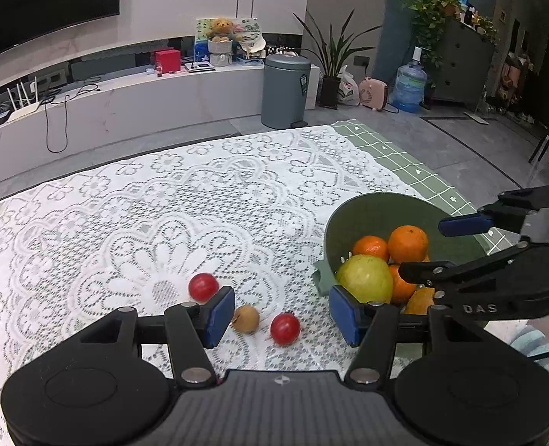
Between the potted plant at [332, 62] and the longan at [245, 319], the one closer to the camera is the longan.
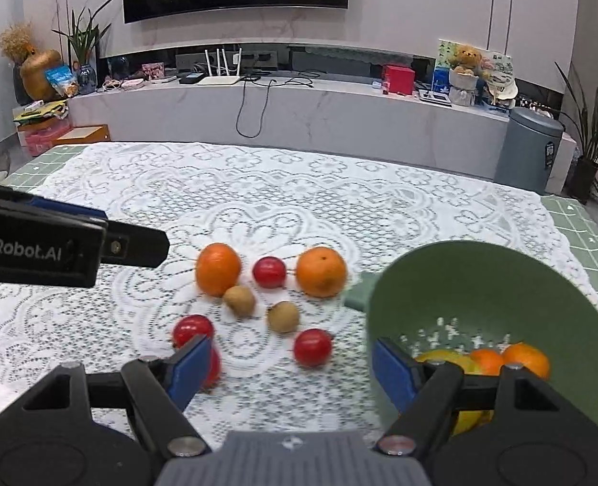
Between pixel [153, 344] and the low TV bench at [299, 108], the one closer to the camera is pixel [153, 344].
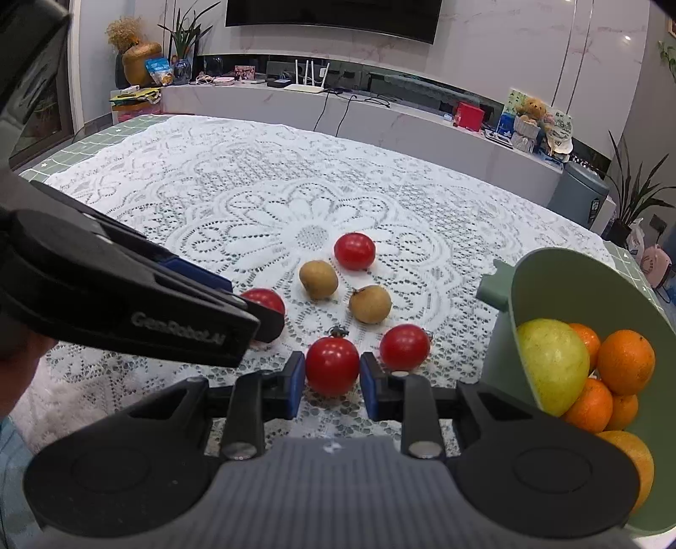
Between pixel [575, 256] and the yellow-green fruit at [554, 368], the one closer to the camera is the yellow-green fruit at [554, 368].
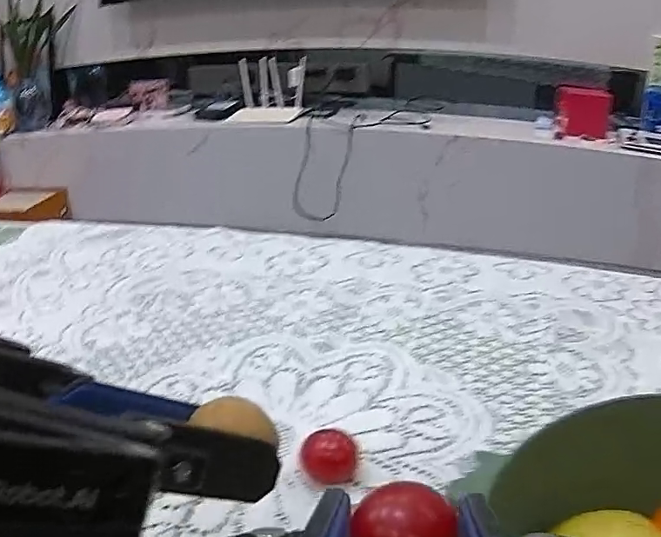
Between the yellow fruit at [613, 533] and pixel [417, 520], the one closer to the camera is pixel [417, 520].
